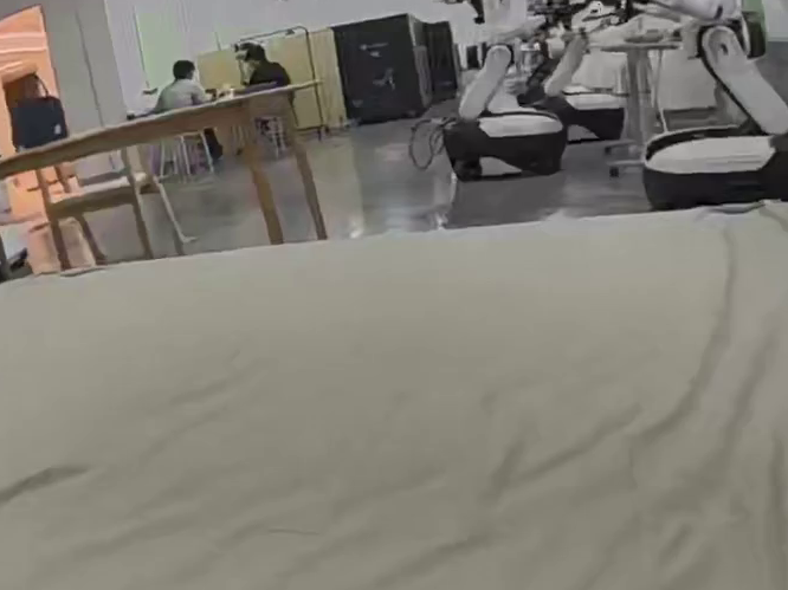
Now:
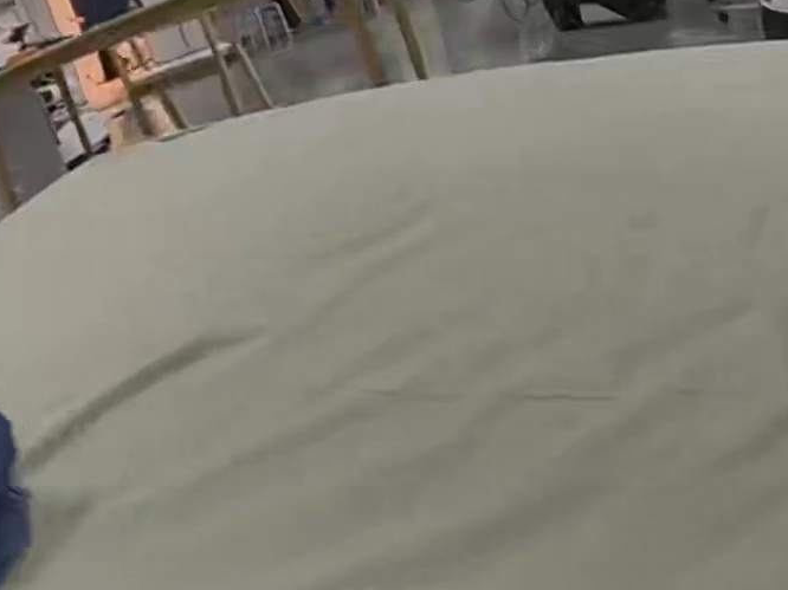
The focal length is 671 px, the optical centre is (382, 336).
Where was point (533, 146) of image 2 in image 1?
[347, 321]
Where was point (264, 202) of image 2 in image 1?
[127, 354]
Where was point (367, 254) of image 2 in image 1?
[188, 410]
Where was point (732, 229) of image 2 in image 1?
[466, 406]
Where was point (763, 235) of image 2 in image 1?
[489, 411]
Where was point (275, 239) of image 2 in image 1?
[125, 389]
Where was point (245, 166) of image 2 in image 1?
[122, 315]
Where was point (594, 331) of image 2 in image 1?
[324, 485]
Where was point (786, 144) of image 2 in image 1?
[551, 326]
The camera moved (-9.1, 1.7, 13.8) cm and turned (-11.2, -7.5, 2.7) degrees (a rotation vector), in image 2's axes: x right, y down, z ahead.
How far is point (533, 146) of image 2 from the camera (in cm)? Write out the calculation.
Match in image 1: (347, 321)
Lens distortion: too large to triangulate
Depth by eye ≈ 63.8 cm
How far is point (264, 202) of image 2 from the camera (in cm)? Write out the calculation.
Match in image 1: (127, 354)
Lens distortion: too large to triangulate
Depth by eye ≈ 69.9 cm
